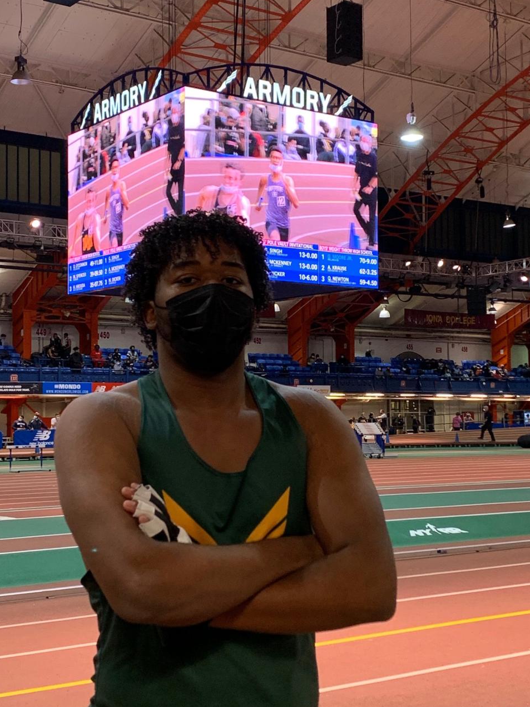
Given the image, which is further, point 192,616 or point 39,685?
point 39,685

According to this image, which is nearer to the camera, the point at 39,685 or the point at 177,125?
the point at 39,685

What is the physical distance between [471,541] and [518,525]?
1.22m

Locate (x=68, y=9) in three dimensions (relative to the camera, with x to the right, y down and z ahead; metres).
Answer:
(-5.55, -9.69, 24.36)

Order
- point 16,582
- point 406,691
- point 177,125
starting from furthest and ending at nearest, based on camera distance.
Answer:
point 177,125 > point 16,582 > point 406,691

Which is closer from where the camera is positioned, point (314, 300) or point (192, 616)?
point (192, 616)

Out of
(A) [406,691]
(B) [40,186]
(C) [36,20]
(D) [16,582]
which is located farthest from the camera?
(B) [40,186]

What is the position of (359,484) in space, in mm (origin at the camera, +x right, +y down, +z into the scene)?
(198, 275, 1808)

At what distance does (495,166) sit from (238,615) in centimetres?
3721

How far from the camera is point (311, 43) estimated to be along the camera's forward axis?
27.8 metres

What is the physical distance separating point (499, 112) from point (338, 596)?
3199cm

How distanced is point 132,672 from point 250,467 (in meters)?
0.44

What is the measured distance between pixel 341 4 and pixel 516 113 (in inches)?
601

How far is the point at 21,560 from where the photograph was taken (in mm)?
8313

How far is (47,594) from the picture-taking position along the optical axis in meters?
7.29

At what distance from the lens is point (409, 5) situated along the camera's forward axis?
26.3 metres

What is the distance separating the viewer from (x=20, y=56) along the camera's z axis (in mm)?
20598

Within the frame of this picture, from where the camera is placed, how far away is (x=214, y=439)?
69.3 inches

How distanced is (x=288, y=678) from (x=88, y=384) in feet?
101

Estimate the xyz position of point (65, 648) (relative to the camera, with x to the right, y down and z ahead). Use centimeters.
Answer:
(-130, 192, 561)

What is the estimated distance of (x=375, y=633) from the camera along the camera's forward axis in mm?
6026

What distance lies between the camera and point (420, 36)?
28220 millimetres

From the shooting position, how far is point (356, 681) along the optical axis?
493cm
